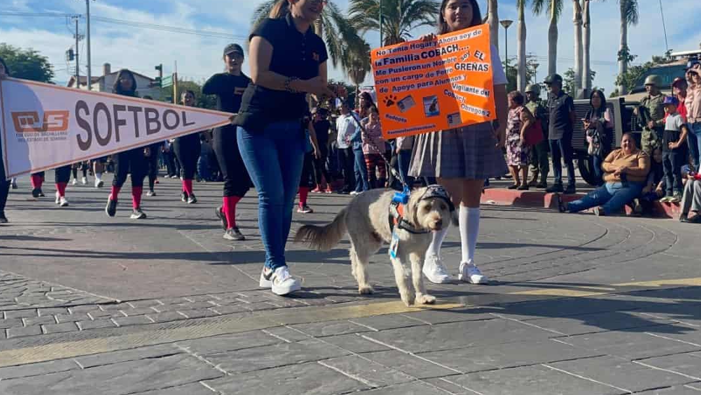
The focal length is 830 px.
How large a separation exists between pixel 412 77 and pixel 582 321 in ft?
7.93

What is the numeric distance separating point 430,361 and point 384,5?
1685 inches

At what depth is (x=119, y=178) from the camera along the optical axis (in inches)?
413

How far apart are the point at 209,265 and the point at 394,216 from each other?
2406mm

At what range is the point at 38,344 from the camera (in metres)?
4.34

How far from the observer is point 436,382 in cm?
355

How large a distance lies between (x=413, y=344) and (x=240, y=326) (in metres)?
1.03

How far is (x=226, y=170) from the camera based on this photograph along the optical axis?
29.2 feet

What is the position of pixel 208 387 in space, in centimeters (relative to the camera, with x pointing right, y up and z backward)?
(-60, -80, -353)

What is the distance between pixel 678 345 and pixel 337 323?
6.06ft

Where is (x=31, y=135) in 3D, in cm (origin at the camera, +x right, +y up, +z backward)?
(-309, 60, -819)

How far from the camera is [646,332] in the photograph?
446 cm

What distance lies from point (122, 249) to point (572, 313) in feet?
15.9

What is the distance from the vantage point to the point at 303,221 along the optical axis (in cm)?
1093

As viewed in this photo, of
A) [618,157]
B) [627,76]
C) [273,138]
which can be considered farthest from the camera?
[627,76]

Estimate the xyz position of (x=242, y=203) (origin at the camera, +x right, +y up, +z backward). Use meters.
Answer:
(-1.82, -0.10, -14.10)

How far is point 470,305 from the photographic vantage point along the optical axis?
207 inches

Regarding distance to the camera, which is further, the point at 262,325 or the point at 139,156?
the point at 139,156

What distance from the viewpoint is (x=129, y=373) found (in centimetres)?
375

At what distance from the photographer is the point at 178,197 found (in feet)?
51.9

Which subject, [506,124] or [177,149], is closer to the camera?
[506,124]

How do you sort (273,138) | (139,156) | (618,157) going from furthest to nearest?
1. (618,157)
2. (139,156)
3. (273,138)
